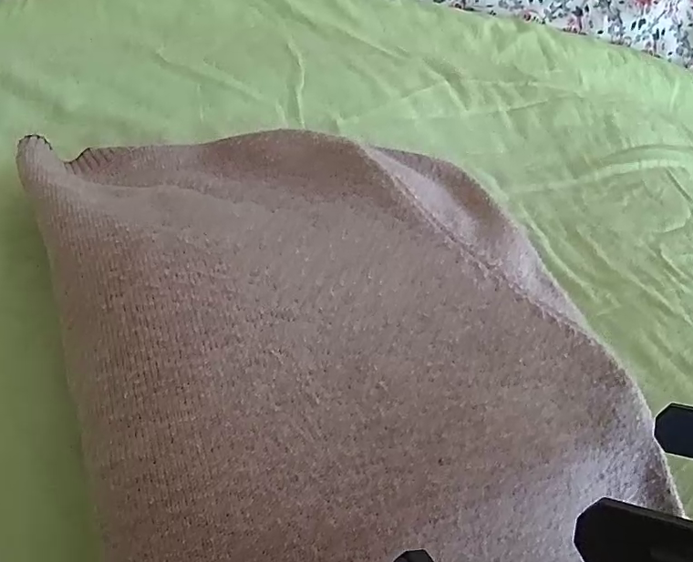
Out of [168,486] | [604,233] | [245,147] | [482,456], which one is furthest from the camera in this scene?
[604,233]

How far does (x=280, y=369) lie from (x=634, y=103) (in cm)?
57.6

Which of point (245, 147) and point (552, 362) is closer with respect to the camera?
point (552, 362)

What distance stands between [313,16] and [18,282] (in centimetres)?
37.3

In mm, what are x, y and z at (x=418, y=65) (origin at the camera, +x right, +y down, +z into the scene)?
(74, -196, 486)

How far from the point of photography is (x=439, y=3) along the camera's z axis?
563 mm

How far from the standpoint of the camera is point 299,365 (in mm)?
179

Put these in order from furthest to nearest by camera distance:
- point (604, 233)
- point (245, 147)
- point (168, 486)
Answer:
1. point (604, 233)
2. point (245, 147)
3. point (168, 486)

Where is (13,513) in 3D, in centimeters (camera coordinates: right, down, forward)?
(-12.3, 8.5, 17.0)

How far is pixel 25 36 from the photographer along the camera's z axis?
416 mm

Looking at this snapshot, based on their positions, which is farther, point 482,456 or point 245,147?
point 245,147

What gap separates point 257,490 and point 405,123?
0.340 m

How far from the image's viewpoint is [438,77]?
48.1 centimetres

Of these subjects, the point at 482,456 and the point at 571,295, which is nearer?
the point at 482,456

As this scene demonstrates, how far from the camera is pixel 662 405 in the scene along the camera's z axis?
28.9cm

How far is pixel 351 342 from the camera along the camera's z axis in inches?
7.57

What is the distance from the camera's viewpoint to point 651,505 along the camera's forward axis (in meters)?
0.193

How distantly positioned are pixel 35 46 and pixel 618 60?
0.629 m

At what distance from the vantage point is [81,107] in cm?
37.3

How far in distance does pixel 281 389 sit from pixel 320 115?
0.291 metres

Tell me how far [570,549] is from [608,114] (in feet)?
1.575

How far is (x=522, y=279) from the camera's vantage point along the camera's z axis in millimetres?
257

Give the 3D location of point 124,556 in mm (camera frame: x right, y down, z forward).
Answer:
(-57, 73, 128)
